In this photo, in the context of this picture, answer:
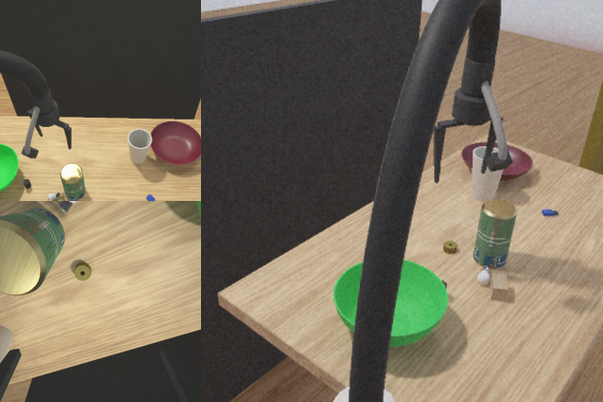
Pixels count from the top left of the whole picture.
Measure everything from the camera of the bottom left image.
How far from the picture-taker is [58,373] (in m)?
0.770

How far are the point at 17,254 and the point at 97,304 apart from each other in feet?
0.641

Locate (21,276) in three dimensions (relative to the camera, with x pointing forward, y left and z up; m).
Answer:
(0.132, 0.068, 0.022)

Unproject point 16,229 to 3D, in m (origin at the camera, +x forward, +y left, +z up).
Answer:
(0.113, 0.063, 0.054)

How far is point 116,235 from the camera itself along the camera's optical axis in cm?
23.3

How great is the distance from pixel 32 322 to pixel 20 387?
1856 mm

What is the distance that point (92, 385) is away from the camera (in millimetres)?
651

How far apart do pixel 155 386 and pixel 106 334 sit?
358mm

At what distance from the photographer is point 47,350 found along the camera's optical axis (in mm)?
370

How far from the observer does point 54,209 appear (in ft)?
0.686

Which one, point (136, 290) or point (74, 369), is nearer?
point (136, 290)

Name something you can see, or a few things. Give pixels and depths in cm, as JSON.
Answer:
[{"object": "gear", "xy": [82, 274], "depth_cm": 25.4}, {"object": "can", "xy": [14, 250], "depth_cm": 11.9}]

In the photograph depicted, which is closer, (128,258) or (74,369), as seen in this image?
(128,258)

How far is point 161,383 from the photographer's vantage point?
0.560m

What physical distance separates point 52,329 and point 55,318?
0.034 meters

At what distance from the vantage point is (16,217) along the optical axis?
5.09 inches

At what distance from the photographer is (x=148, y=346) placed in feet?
2.272
